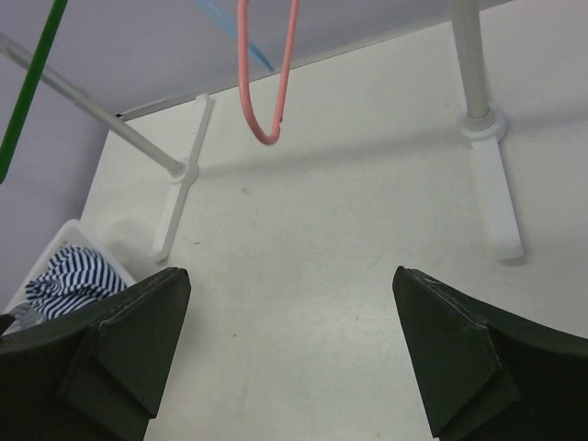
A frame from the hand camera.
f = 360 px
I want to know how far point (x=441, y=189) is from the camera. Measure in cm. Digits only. 48.1
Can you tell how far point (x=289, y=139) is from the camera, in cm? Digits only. 64.3
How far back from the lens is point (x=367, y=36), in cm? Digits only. 66.2
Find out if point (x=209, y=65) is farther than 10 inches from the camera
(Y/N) Y
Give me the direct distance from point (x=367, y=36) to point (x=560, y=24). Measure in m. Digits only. 0.296
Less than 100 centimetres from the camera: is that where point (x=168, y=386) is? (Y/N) Y
